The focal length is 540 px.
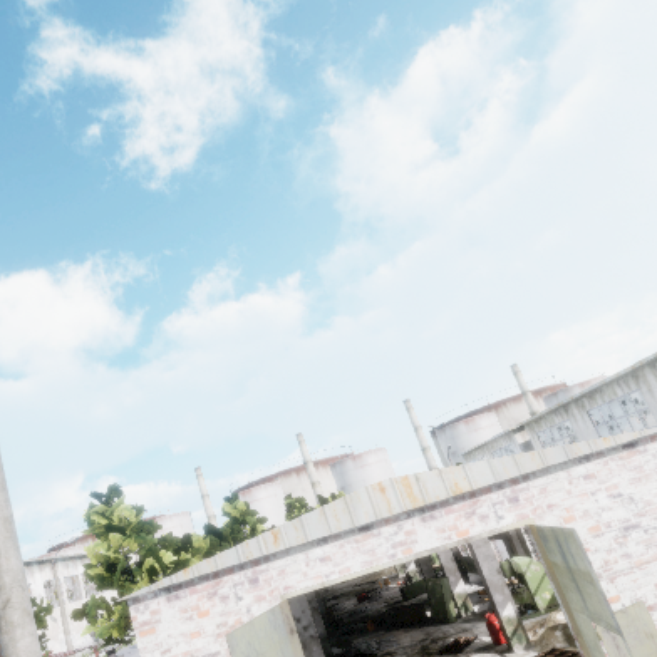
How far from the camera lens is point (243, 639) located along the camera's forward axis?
8.96 m

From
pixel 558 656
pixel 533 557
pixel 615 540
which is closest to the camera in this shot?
pixel 615 540

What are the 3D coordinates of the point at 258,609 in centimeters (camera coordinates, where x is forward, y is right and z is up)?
(1105, -155, -628)

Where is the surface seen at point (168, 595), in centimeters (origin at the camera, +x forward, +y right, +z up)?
(1107, -364, -612)

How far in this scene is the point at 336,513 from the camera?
11.6m

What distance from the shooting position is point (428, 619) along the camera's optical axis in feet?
73.3

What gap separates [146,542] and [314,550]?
601 inches

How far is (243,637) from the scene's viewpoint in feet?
29.5

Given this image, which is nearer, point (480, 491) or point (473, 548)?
point (480, 491)

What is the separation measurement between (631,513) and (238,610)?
8680mm

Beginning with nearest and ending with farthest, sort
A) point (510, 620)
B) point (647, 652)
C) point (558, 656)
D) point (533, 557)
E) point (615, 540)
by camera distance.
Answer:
point (647, 652)
point (615, 540)
point (558, 656)
point (510, 620)
point (533, 557)

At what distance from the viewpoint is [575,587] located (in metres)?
10.2

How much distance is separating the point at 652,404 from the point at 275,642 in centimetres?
2566

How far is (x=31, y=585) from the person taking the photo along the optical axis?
136 ft

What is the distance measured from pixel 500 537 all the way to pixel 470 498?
14572 mm

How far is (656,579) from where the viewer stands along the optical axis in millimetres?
11581

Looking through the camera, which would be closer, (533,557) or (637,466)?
(637,466)

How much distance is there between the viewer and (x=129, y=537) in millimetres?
22747

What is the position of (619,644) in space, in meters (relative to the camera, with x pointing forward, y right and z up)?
(9.92, 5.21, -5.83)

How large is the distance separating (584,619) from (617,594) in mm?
1624

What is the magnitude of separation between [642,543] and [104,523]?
21.0 metres

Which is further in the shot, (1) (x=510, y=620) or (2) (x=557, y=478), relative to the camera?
(1) (x=510, y=620)

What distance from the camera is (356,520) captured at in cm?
1158
